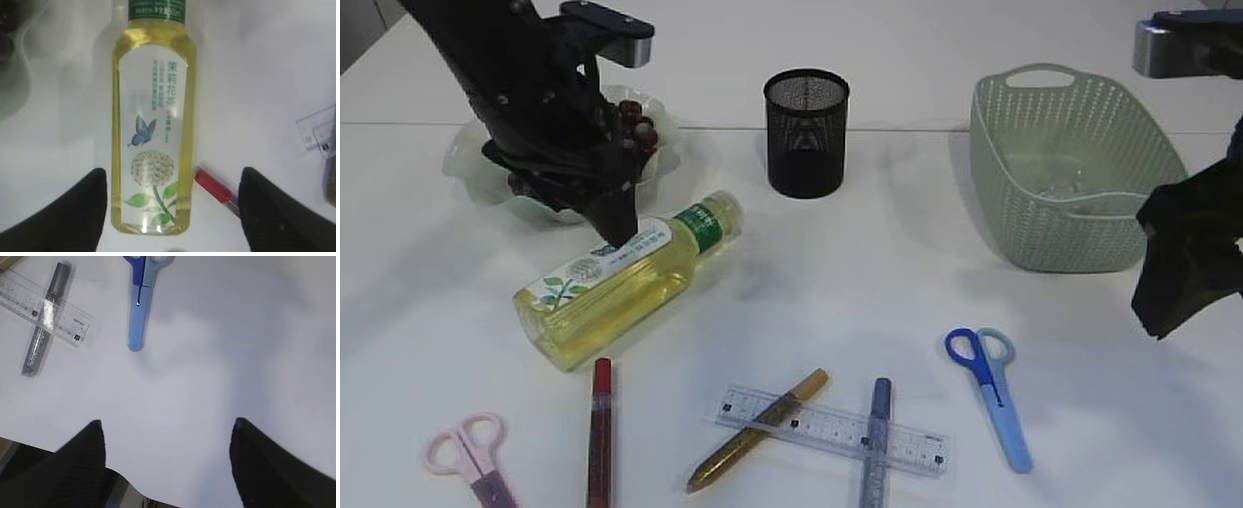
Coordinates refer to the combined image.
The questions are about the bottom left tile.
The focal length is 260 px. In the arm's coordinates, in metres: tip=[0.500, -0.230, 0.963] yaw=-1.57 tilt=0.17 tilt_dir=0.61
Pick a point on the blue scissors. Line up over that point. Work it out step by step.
Blue scissors: pixel (141, 298)
Going straight down, the gripper lands at: (178, 351)
Error right in the picture ≈ -0.040 m
Error up in the picture ≈ 0.056 m
Picture right, in the arm's axes = (cos(yaw), sin(yaw)) = (cos(-1.57), sin(-1.57)) = (0.001, -1.000)
Picture up, in the arm's axes = (-sin(yaw), cos(yaw)) = (1.000, 0.001)
Move = error right · picture right + error up · picture up = -0.040 · (0.001, -1.000) + 0.056 · (1.000, 0.001) = (0.056, 0.040) m
Goal = tip + move = (0.500, -0.230) + (0.056, 0.040) = (0.556, -0.190) m
Distance to move = √(0.056² + 0.040²) = 0.069 m
Lined up already (within 0.02 m)? 0.069 ≥ 0.02, so no
